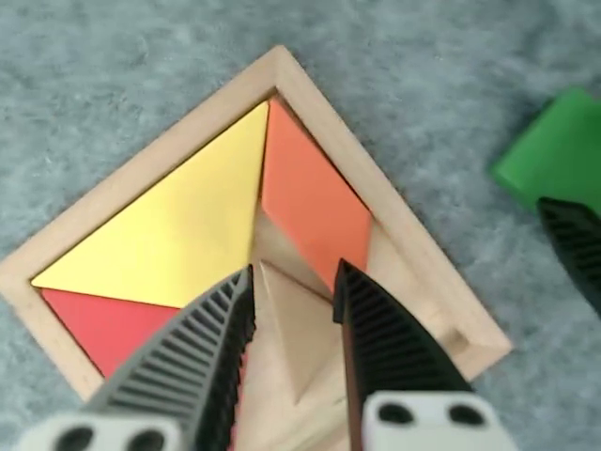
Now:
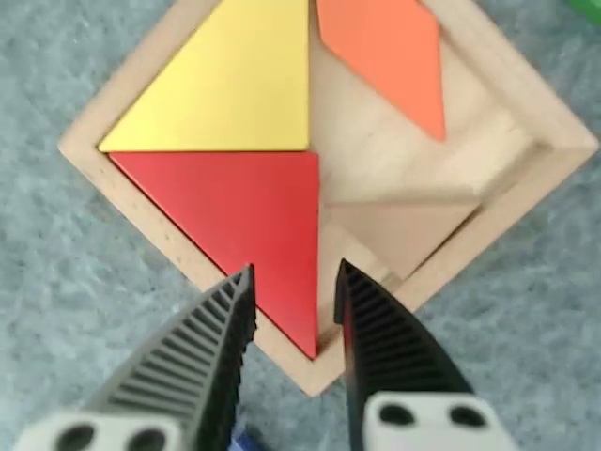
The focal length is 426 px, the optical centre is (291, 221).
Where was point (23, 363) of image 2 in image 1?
out of view
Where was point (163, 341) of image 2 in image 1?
on the gripper
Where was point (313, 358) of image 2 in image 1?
out of view
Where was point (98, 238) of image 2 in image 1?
[33, 369]
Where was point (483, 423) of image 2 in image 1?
on the gripper
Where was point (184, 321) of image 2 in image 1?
on the gripper
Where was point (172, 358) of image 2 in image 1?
on the gripper
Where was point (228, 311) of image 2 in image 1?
on the gripper
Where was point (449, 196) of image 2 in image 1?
hidden
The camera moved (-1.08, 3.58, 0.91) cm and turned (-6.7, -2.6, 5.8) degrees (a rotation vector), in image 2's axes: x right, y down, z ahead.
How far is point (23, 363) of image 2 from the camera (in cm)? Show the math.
Match in image 1: out of view, so can't triangulate
Estimated depth ≈ 16.2 cm
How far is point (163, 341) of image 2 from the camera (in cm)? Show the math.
Match in image 1: it moves with the camera, so can't triangulate
Estimated depth ≈ 9.2 cm
